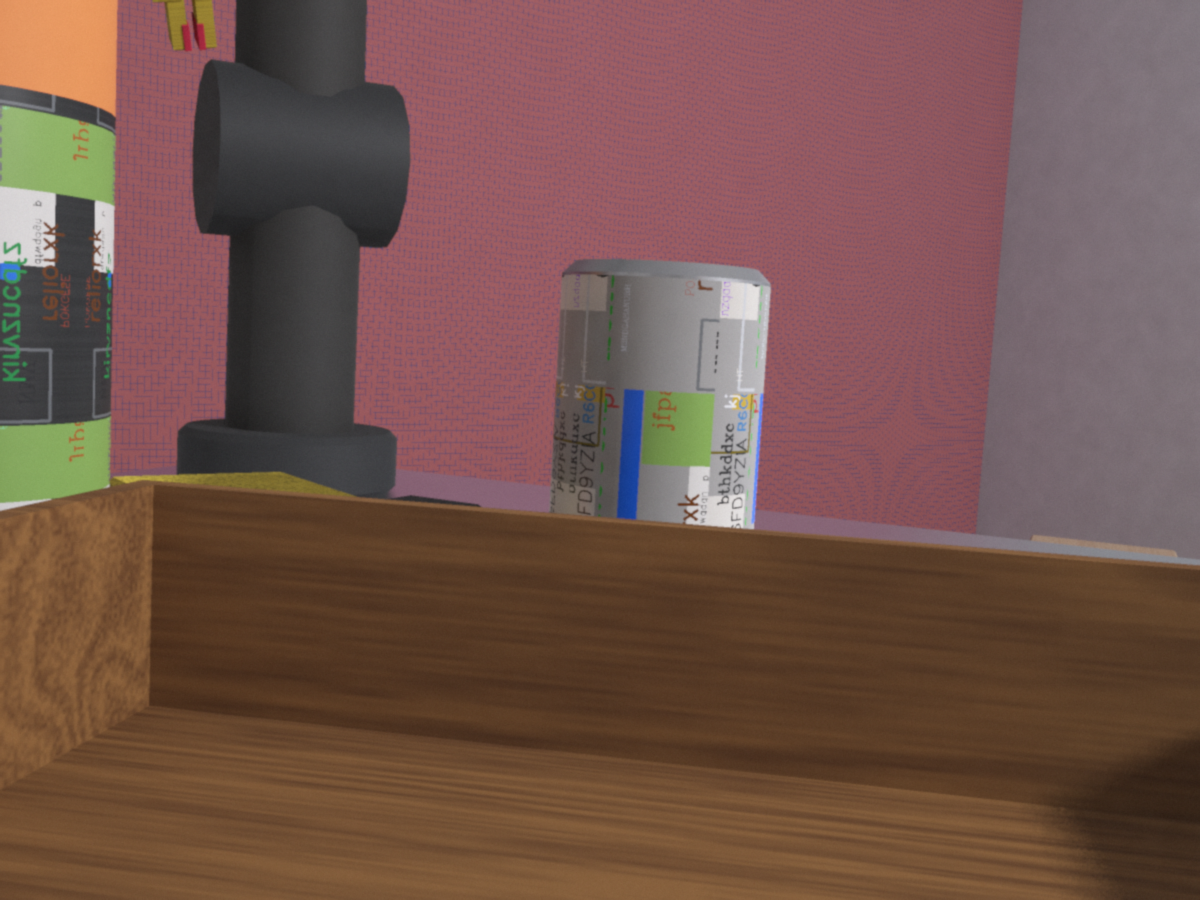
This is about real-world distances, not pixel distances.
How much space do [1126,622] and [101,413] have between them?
0.280 m

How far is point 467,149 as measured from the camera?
3.019 meters

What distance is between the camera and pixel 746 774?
10.85 inches

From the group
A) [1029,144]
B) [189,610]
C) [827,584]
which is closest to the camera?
[827,584]

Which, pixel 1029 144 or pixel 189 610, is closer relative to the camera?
pixel 189 610

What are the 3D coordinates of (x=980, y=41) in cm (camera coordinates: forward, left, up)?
(393.9, -123.0, 132.0)

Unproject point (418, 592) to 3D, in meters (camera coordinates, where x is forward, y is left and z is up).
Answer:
(0.286, 0.043, -0.033)

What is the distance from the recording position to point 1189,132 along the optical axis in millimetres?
3539

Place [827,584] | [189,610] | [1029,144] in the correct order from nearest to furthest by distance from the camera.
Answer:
[827,584] → [189,610] → [1029,144]

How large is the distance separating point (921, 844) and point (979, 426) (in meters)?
4.099

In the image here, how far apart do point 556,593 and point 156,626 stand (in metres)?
0.100

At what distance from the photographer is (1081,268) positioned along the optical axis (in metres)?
3.844

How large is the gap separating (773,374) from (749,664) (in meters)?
3.403

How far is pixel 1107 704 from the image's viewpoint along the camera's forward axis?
0.864 feet

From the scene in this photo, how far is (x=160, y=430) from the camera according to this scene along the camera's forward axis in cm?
270.1

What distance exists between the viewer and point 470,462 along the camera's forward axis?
10.247 feet

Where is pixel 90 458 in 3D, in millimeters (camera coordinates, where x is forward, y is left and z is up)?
(351, 147, -2)

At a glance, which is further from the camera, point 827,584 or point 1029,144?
point 1029,144

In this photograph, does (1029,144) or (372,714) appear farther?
(1029,144)

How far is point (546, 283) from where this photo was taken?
318.2cm

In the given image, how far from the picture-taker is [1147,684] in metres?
0.262

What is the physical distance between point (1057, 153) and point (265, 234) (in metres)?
3.752

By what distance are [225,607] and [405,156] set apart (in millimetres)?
417
